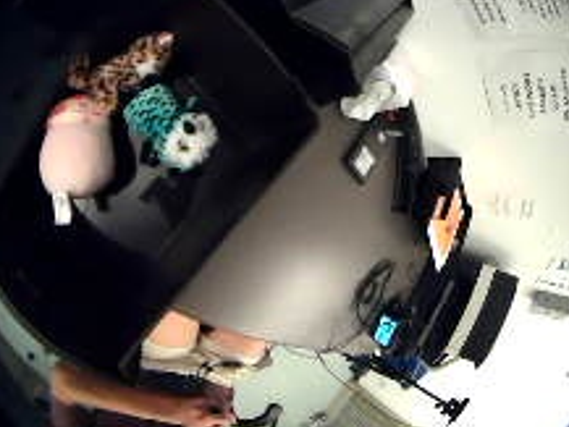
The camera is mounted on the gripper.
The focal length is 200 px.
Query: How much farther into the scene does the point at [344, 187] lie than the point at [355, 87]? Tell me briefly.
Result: By about 0.278 meters.
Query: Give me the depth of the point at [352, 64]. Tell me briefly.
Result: About 0.147 meters.
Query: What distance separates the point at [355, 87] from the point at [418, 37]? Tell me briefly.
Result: ~0.369 meters
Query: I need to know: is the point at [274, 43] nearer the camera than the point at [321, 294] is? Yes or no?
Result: yes
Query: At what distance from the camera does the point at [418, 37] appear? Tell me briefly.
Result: 0.276 meters, roughly.
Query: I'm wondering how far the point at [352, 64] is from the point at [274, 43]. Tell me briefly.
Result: I get 0.103 meters.
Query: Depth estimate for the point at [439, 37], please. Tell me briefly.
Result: Depth: 0.243 meters.
